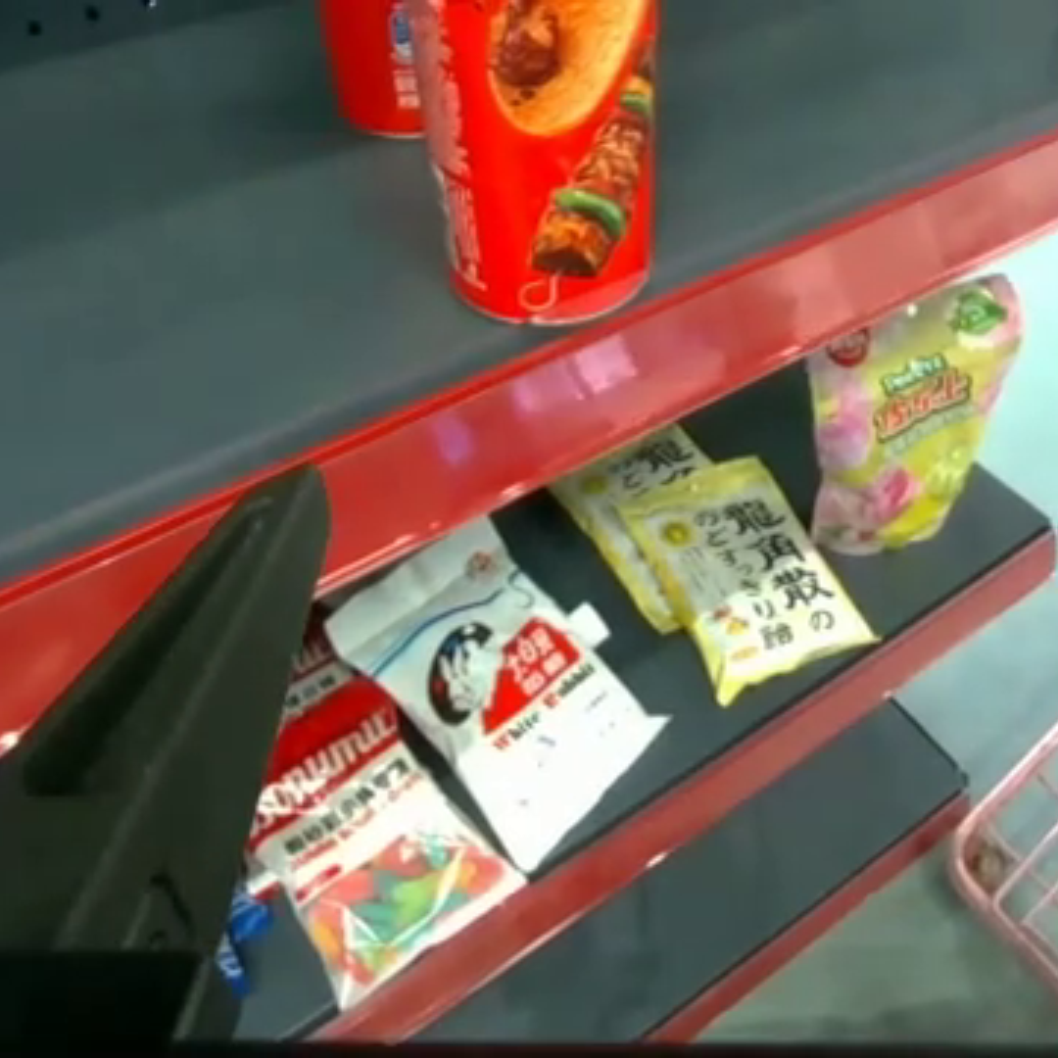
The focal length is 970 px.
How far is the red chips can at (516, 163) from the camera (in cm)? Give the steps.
True size: about 6.2 cm
Opposite edges: (433, 163), (653, 163)
Size in pixels = 653 - 433 = 220 px
Distance = focal length * true size / size in pixels = 970 * 6.2 / 220 = 27.3 cm
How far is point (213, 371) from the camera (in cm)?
28.7
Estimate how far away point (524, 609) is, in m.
0.676
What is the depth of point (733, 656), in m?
0.685
